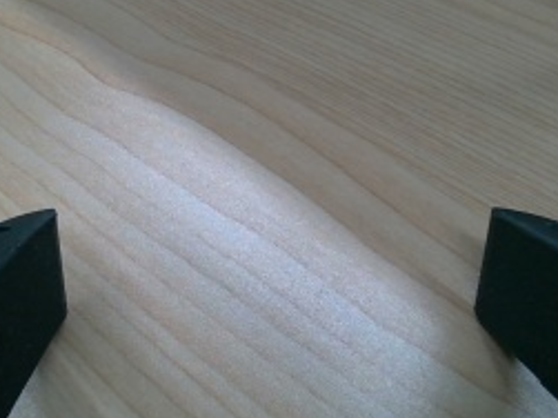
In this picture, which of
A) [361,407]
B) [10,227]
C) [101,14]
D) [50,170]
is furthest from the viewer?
[101,14]

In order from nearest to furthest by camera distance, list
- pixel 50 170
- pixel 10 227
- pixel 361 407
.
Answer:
1. pixel 10 227
2. pixel 361 407
3. pixel 50 170

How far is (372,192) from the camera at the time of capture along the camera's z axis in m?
0.124

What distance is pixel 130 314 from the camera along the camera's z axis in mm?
99

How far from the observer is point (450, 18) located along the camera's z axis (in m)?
0.172

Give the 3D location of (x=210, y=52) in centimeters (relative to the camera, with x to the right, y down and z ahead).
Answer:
(-2.2, -5.0, 15.0)

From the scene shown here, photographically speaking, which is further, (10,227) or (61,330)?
(61,330)

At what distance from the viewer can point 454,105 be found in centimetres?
14.6

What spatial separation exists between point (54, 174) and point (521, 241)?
103 mm

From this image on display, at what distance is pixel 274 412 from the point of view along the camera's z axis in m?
0.091

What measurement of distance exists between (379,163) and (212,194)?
45 mm

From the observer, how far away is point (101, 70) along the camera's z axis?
0.463 ft

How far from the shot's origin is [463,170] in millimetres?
132

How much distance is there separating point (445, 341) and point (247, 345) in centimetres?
4.0

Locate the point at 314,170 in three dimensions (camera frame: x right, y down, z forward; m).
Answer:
(0.009, -0.010, 0.126)

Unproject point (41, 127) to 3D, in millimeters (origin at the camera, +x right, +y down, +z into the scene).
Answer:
(-65, -22, 126)

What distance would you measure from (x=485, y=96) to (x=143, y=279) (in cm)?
11.2

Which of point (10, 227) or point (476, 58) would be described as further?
point (476, 58)

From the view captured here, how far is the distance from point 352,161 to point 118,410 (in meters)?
0.081

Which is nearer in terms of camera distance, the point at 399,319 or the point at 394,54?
the point at 399,319

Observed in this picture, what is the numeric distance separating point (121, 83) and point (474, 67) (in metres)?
0.109

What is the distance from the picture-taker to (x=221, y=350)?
0.097 m

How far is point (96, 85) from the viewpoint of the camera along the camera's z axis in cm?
13.7
